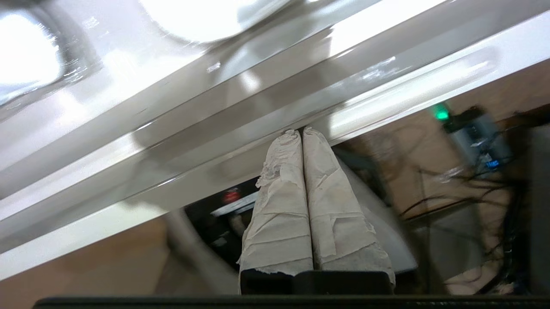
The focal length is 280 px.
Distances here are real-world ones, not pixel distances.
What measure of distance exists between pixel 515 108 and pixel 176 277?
1.12 m

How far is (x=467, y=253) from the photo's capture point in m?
0.97

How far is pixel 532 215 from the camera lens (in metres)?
0.80

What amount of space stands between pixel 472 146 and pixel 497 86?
164 mm

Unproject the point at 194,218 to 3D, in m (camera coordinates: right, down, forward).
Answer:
(-0.192, 0.144, 0.641)

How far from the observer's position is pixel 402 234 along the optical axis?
65.5cm

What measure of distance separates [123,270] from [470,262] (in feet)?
4.19

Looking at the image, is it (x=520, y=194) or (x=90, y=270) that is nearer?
(x=520, y=194)

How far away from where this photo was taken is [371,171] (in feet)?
1.95

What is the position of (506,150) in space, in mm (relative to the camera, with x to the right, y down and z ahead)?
(630, -15, 751)

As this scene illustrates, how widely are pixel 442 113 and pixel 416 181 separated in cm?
23.1

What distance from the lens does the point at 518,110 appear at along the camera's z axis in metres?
0.73

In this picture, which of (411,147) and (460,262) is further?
(460,262)

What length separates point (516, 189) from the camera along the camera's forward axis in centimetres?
86.2

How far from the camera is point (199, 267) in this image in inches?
29.05

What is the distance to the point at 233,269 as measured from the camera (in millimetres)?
742

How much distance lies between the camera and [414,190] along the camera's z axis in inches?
34.69

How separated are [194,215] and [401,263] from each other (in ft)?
1.70

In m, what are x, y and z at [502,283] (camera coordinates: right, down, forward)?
(0.828, 0.471, 1.009)

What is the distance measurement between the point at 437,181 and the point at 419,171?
75 mm

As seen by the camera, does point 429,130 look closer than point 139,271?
Yes
